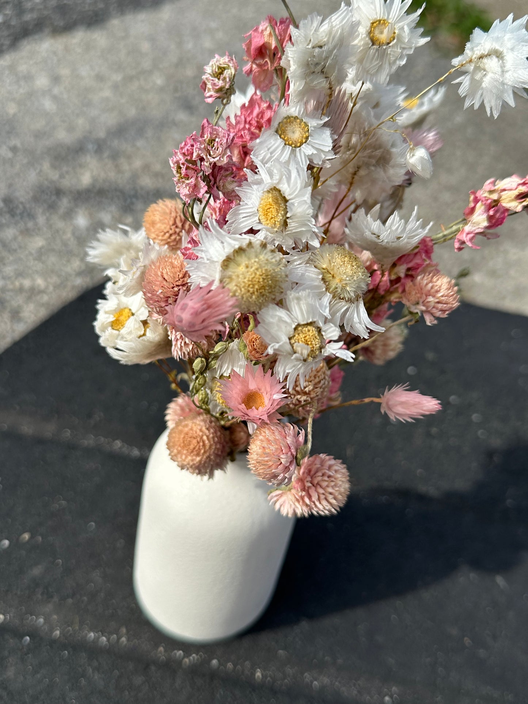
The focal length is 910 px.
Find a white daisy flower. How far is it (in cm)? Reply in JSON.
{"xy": [239, 267], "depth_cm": 28.8}
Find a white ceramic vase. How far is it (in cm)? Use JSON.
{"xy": [205, 549], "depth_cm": 41.7}
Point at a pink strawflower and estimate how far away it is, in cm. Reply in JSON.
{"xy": [314, 489], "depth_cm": 32.2}
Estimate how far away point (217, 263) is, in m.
0.29
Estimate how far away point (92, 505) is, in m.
0.55
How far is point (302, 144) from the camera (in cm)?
30.3
